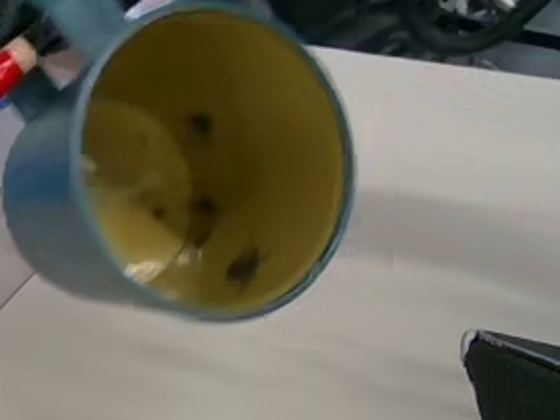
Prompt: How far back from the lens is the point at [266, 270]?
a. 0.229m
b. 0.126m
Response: a.

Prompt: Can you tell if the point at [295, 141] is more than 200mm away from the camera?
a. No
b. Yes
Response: b.

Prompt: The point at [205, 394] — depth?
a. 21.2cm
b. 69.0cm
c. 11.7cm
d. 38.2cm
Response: d.

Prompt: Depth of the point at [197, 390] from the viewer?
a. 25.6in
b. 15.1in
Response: b.

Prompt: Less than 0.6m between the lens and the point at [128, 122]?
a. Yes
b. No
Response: a.

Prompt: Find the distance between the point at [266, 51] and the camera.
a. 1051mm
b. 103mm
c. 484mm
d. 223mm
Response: d.

